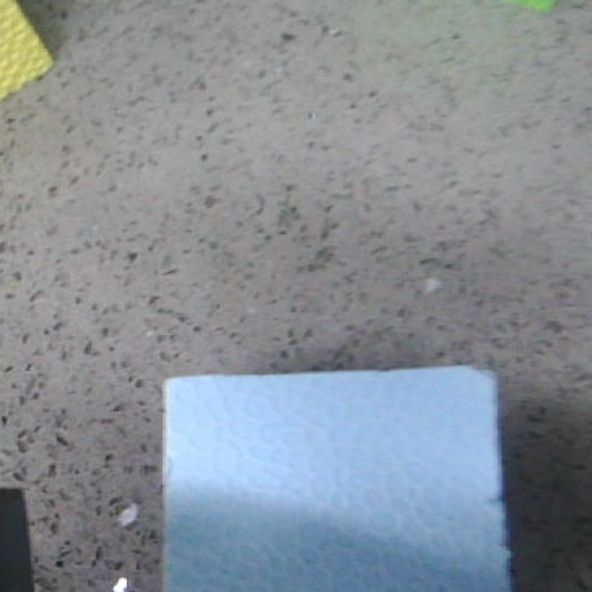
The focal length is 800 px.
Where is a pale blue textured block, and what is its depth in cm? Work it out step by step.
Position in the image: (340, 589)
Edge pixels: (167, 551), (507, 545)
Size in pixels = √((507 − 167)² + (551 − 545)²) = 340 px
Real size ≈ 5.8 cm
Distance from the camera = focal length × real size ÷ size in pixels = 800 × 5.8 ÷ 340 = 13.6 cm
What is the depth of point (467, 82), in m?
0.224
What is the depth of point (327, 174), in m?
0.219
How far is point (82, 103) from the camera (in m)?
0.227
